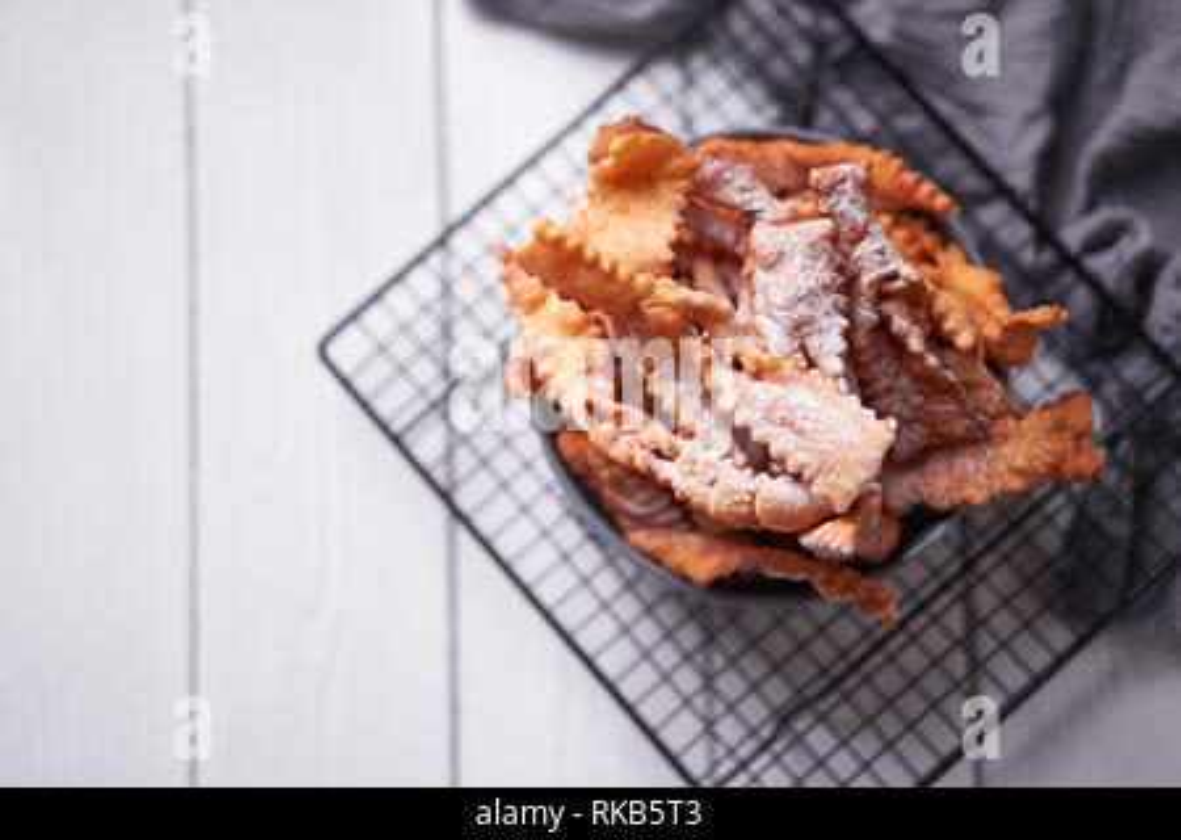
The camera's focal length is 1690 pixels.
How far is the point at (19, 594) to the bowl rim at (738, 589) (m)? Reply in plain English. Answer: A string stretched from the point at (19, 594) to the bowl rim at (738, 589) would measure 0.337 metres.
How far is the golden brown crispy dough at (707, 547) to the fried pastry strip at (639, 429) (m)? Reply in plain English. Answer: A string stretched from the golden brown crispy dough at (707, 547) to the fried pastry strip at (639, 429) would measure 0.059 metres.
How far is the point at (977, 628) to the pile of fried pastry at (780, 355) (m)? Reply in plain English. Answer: A string stretched from the point at (977, 628) to the pile of fried pastry at (780, 355) would measure 0.223 metres.
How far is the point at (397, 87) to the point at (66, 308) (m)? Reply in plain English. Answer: A string stretched from the point at (397, 87) to the point at (66, 308) would measure 0.181 metres.
